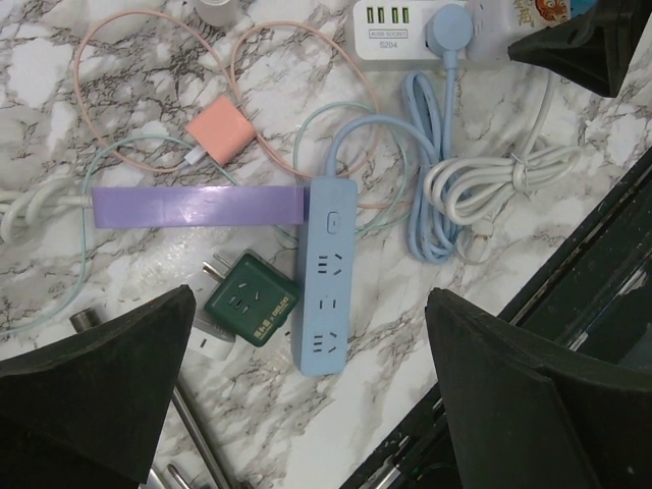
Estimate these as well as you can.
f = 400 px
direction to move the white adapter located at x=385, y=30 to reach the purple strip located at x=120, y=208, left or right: left
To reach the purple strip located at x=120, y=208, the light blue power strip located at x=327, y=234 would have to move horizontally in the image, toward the left.
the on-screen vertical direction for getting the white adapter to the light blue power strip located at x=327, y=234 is down
